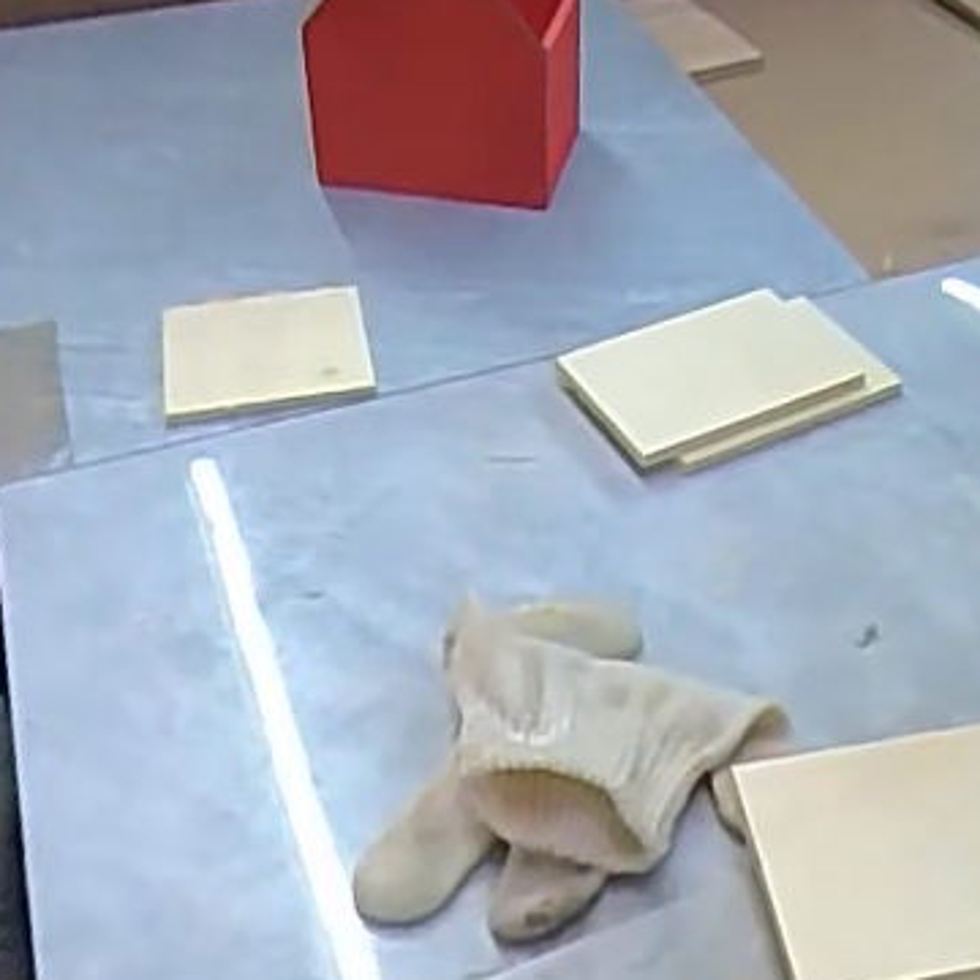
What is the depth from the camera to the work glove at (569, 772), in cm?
46.8
